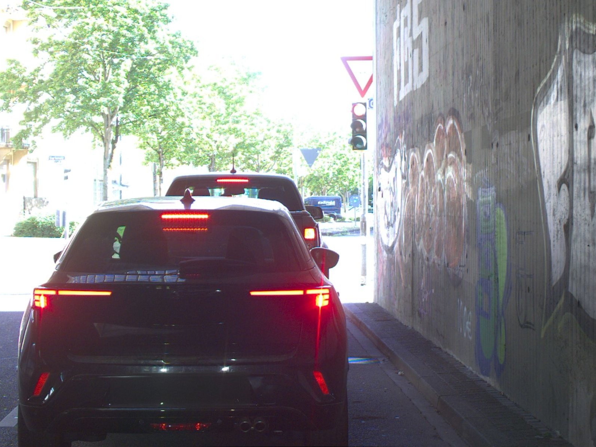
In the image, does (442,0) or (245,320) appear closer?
(245,320)

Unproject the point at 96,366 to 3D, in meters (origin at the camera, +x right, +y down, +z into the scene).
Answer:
(-1.02, 0.72, 6.44)

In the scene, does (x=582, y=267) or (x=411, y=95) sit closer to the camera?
(x=582, y=267)

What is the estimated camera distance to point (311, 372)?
6542 mm

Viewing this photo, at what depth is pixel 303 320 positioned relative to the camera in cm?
659

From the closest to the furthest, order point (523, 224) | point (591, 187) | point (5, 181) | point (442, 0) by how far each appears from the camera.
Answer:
point (591, 187) → point (523, 224) → point (442, 0) → point (5, 181)

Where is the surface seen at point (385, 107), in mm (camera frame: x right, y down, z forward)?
(1219, -1614, 17828)

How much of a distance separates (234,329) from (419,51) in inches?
324

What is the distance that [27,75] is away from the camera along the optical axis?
58074 millimetres

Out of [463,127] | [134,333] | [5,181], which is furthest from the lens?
[5,181]

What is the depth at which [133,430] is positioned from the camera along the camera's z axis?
254 inches

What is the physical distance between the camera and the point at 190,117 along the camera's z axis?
62.5 m

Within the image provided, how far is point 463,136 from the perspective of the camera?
11.4m

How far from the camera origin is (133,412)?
6411 mm

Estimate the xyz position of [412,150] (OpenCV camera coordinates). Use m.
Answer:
(1.34, -0.85, 14.92)

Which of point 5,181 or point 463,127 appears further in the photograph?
point 5,181

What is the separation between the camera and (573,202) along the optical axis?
754 cm

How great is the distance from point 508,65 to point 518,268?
1.49 metres

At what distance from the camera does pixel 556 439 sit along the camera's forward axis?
7.78 metres

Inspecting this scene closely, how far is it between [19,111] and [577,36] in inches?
2041

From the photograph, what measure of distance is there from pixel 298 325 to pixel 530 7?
333 centimetres

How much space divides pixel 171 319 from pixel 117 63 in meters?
53.4

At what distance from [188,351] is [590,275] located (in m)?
2.29
